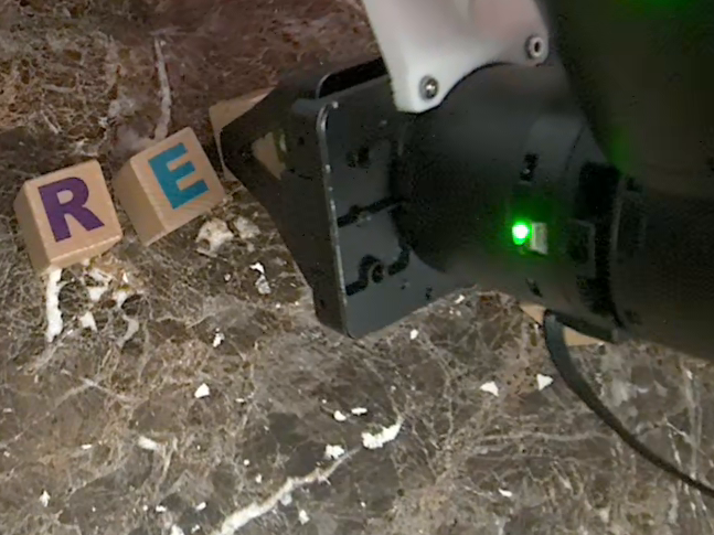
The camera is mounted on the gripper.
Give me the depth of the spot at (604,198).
18.9 centimeters.

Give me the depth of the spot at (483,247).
20.6 centimeters.

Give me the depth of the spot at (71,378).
26.4 centimeters.

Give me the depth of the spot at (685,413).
42.2 centimeters.

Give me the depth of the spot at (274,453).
30.5 centimeters.

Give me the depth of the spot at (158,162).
26.7 centimeters.

